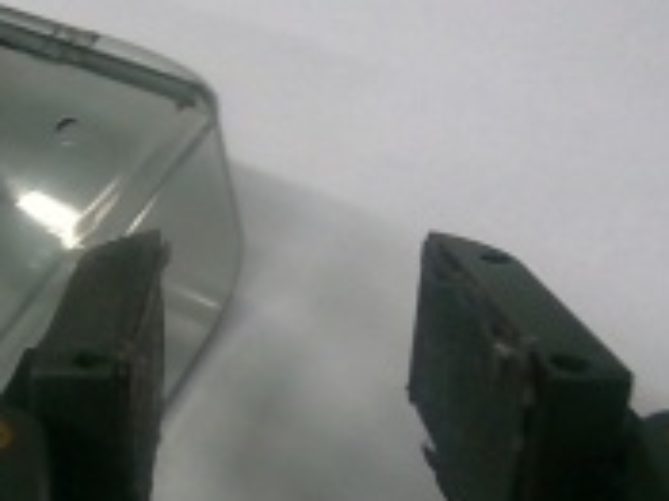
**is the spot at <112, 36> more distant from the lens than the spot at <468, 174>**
yes

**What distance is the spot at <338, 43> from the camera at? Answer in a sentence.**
The camera is 0.192m from the spot at <338, 43>.

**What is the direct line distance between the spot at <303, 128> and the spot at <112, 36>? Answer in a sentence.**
It comes to 0.058m.

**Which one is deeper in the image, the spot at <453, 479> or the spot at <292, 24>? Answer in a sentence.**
The spot at <292, 24> is further.

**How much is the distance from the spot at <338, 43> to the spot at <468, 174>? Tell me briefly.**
Approximately 0.047m.

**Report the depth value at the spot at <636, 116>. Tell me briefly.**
Maybe 0.175m.

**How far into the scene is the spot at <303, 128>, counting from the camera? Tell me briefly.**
Close to 0.178m.

